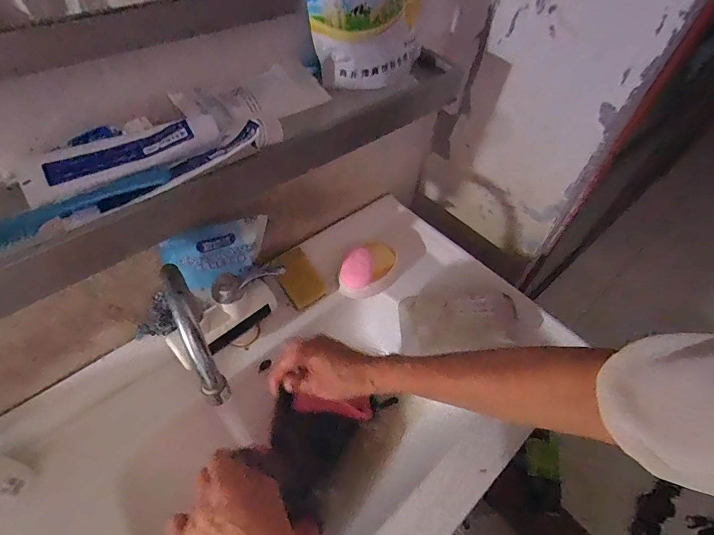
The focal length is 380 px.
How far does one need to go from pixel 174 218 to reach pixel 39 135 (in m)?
0.153

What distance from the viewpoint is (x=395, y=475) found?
0.525 metres

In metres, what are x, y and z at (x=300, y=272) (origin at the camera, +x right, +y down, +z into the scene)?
(-0.094, 0.009, 0.629)

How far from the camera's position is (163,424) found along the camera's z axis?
530 millimetres

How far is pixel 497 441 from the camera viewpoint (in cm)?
50.9

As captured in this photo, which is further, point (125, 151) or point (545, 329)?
point (545, 329)

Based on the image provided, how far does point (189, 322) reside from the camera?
336 millimetres

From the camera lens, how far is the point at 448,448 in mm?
523

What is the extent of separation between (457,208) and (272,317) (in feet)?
1.406

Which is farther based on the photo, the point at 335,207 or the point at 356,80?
the point at 335,207

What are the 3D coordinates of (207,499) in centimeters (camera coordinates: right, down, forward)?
(-12.6, 19.5, 32.0)

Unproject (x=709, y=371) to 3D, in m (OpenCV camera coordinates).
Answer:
(0.242, 0.071, 0.261)

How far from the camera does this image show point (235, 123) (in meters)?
0.378

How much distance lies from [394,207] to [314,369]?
0.454m

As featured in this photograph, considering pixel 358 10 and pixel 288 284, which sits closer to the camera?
pixel 358 10

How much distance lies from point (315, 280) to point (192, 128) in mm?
338

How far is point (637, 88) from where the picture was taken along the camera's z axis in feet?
1.490

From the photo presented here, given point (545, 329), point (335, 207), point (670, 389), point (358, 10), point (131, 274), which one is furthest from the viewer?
point (335, 207)

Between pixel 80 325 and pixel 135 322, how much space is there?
6.2 cm

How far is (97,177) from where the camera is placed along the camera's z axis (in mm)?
316

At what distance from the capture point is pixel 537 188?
62.4 cm

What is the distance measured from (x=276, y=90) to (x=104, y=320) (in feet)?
1.199

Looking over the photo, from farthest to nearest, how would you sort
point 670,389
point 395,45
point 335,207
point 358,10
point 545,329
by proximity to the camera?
point 335,207
point 545,329
point 395,45
point 358,10
point 670,389
